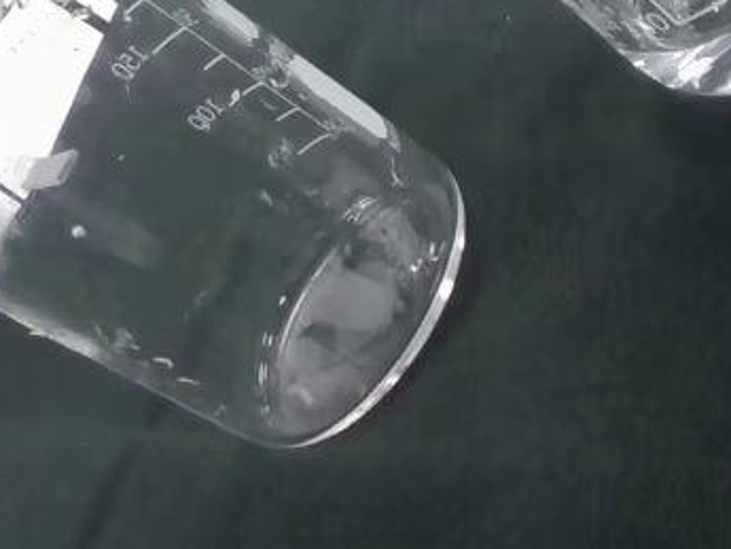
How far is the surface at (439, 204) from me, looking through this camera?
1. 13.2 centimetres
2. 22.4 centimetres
2.
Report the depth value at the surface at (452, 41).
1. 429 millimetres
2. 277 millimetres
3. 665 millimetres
2.
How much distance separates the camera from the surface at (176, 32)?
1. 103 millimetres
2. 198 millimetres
2.
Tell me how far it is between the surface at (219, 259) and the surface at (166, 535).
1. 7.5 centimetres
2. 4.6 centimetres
1.
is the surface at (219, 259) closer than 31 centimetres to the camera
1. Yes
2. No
1.
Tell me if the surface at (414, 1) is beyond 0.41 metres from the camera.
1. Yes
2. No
2.
